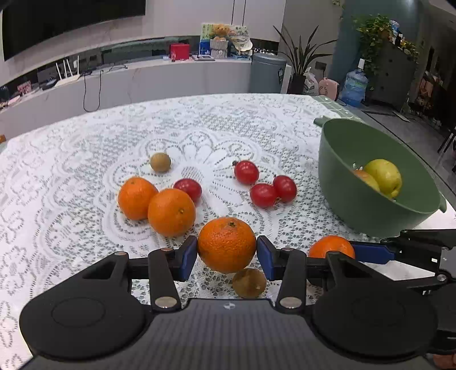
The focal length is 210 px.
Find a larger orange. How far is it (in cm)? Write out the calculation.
Pixel: (227, 242)
Edge pixels: (226, 217), (226, 273)
Size in pixels = 273 − 217 = 56 px
True size ≈ 3.9 cm
Depth = focal length × true size ÷ size in pixels = 210 × 3.9 ÷ 56 = 14.6 cm
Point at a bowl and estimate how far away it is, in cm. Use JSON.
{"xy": [347, 141], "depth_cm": 29.8}
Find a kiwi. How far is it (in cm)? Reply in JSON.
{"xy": [249, 281], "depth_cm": 16.0}
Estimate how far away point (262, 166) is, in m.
0.304
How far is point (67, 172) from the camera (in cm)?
26.1
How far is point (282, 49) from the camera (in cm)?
164.6
